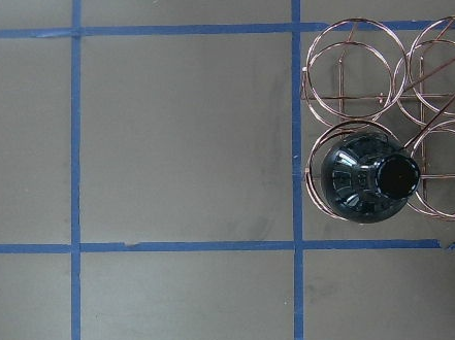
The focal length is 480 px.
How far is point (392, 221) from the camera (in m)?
0.52
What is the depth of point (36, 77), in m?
0.53
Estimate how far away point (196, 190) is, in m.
0.52
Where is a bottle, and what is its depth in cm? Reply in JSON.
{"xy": [369, 175], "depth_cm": 28.0}
